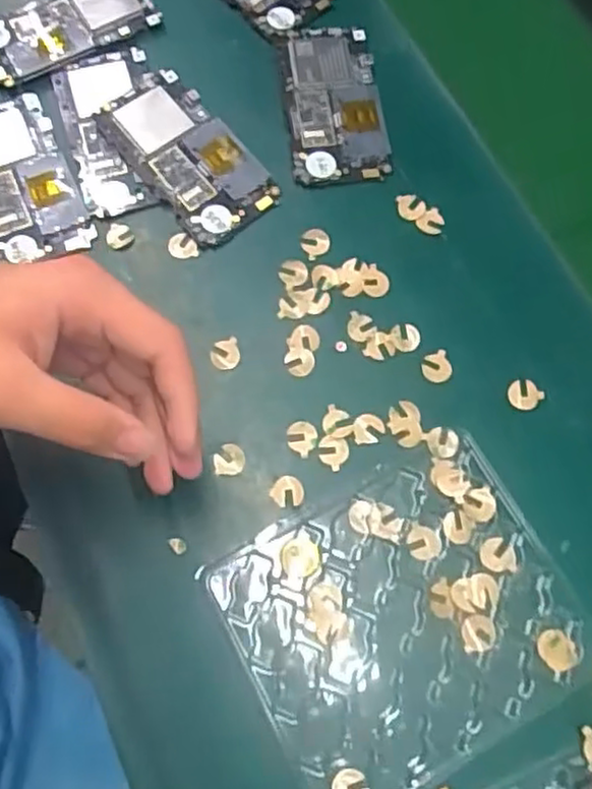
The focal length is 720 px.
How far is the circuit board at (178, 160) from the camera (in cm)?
47.8
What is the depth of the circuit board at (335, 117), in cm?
49.5
